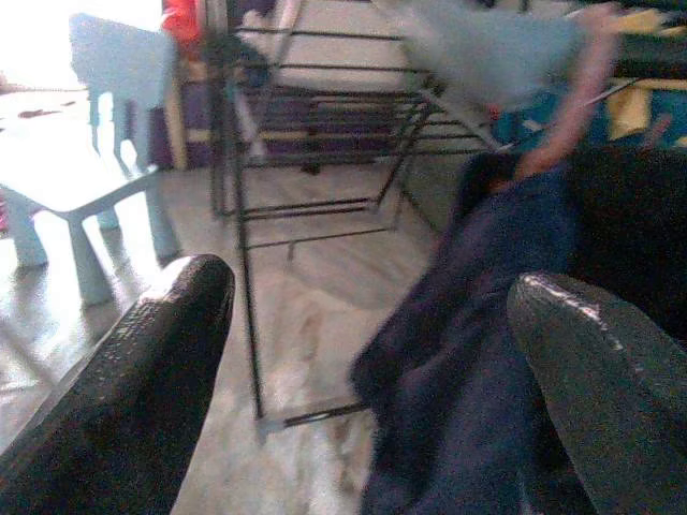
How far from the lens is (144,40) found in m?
1.012

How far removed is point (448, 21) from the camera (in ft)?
0.566

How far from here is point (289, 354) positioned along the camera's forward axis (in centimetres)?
104.7

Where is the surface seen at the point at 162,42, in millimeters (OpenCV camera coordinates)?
(-411, -478, 994)

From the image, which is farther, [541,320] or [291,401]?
[291,401]

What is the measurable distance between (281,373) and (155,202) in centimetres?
55.9

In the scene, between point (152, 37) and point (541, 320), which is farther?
point (152, 37)

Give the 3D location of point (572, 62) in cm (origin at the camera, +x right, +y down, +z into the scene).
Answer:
(9.2, -8.0, 18.4)

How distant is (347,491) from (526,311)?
854 millimetres

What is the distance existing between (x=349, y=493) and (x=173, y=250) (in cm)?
80.0

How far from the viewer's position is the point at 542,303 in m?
0.090

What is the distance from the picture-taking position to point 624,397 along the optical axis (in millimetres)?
66

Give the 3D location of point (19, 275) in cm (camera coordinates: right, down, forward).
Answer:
(-84.4, 4.6, 115.7)

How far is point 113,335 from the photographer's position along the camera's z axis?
0.222 ft

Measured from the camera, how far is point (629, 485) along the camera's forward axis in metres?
0.067

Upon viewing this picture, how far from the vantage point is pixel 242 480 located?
2.717 ft

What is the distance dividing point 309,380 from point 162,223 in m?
0.590

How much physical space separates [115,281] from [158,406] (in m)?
1.255

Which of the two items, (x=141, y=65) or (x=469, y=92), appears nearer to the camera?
(x=469, y=92)

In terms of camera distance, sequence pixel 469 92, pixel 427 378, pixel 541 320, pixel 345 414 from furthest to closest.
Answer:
pixel 345 414, pixel 427 378, pixel 469 92, pixel 541 320

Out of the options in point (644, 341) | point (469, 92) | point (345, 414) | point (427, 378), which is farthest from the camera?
point (345, 414)

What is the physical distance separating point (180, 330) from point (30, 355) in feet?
2.569

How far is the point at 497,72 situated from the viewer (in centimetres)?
15.5
